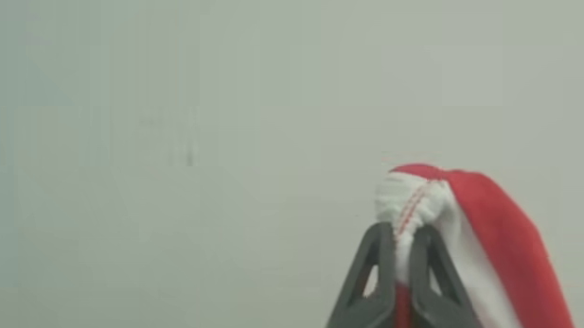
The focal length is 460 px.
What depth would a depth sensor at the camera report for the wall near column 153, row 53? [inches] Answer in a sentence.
The wall near column 153, row 53 sits about 15.0 inches away.
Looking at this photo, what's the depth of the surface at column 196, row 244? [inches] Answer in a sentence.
It's roughly 16.6 inches from the lens.
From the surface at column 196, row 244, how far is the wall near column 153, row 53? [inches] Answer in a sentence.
My estimate is 6.3 inches.
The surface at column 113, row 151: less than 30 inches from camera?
Yes
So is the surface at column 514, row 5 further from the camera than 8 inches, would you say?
Yes
